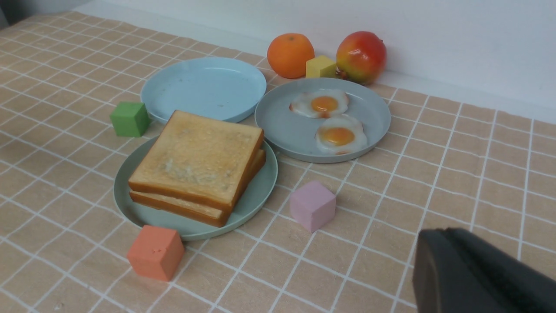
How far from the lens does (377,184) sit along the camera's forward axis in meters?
0.466

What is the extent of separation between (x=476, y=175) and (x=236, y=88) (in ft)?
1.193

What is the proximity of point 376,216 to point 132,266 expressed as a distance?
25.8 cm

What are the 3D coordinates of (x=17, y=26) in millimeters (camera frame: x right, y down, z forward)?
(-555, -283, 812)

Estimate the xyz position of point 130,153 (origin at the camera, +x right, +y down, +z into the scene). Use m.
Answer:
(-0.203, -0.014, 0.517)

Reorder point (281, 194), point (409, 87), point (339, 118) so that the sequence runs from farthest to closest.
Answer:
point (409, 87)
point (339, 118)
point (281, 194)

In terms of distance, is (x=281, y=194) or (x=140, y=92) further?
(x=140, y=92)

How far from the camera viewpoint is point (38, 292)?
0.371 m

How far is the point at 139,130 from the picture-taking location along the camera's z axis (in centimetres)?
53.5

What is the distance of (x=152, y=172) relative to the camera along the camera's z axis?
43.0cm

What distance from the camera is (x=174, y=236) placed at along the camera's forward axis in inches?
14.72

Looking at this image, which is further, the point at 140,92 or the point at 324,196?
the point at 140,92

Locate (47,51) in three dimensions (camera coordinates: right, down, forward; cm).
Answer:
(-44.0, -20.6, 72.8)

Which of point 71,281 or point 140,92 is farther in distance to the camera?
point 140,92

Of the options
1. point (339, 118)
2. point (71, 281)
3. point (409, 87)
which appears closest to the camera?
point (71, 281)

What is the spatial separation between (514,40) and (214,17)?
52.2 centimetres

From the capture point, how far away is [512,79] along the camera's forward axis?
0.585m

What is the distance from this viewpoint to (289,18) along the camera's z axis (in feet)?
2.289

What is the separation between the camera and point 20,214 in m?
0.442

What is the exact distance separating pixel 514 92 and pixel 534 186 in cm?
19.5

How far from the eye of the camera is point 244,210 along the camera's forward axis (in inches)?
17.26

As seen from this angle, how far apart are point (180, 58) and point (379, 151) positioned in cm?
40.4

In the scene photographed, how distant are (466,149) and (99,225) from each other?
1.473 feet
